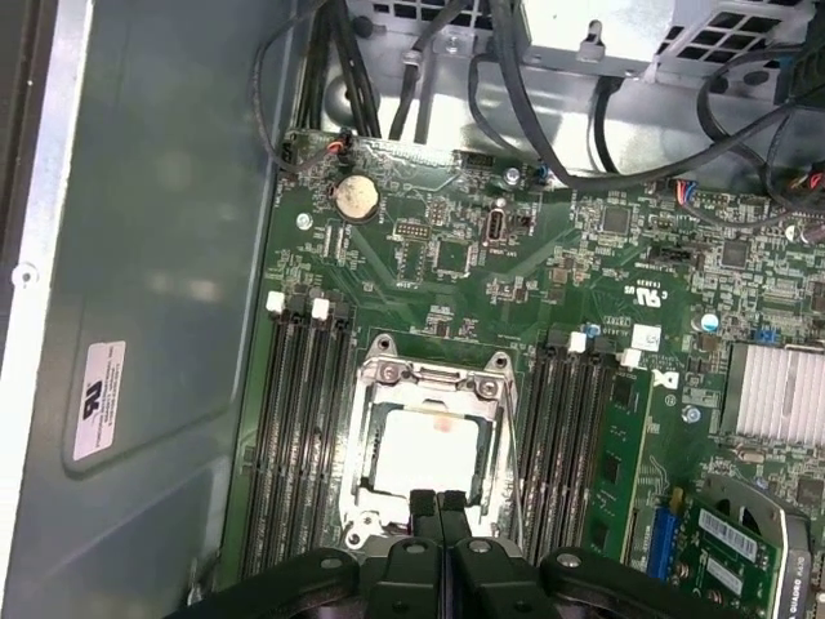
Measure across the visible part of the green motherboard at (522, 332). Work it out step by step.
Actual size ≈ 17.9 cm
Edges: (522, 164), (522, 544)
Size in pixels = 544 - 164 = 380 px
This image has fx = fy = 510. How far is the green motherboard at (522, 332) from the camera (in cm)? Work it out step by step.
Distance = focal length * actual size / size in pixels = 510 * 17.9 / 380 = 24.0 cm
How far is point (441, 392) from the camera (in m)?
0.235
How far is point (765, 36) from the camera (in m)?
0.222
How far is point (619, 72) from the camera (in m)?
0.169
